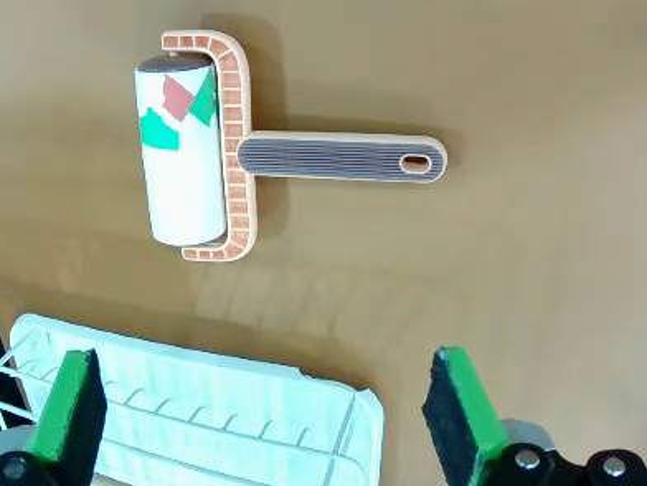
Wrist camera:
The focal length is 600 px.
1. In this picture, how far from the camera is the point at column 360, row 428?
a) 398 mm
b) 924 mm
c) 607 mm
a) 398 mm
2. The point at column 78, row 161 and the point at column 142, row 296: distance?
a) 218 mm
b) 445 mm
c) 107 mm
d) 906 mm
c) 107 mm
3. How far is the point at column 349, row 440 from me, looking through this camera?
a) 877 mm
b) 406 mm
b) 406 mm
4. Camera distance of the point at column 339, row 190?
a) 189 mm
b) 610 mm
c) 340 mm
d) 1097 mm
c) 340 mm
